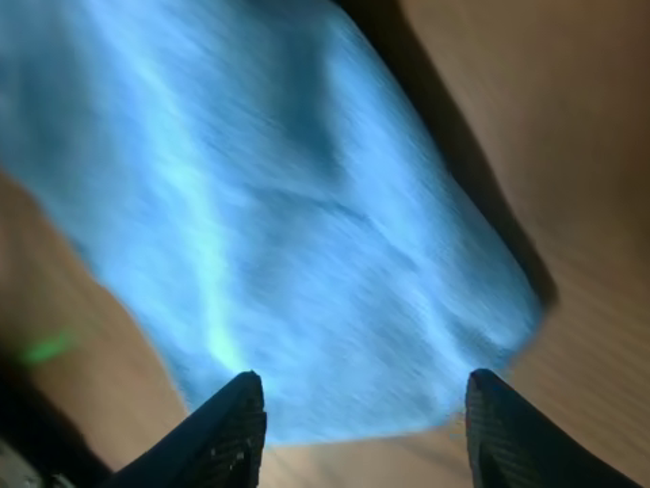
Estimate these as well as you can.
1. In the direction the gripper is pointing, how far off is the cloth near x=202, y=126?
about 9.9 cm
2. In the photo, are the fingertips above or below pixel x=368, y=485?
above
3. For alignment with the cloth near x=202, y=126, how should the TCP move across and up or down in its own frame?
6.1 cm left; 4.1 cm up
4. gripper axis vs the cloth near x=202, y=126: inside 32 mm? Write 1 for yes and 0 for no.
0
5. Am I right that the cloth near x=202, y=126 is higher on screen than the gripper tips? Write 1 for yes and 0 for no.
1
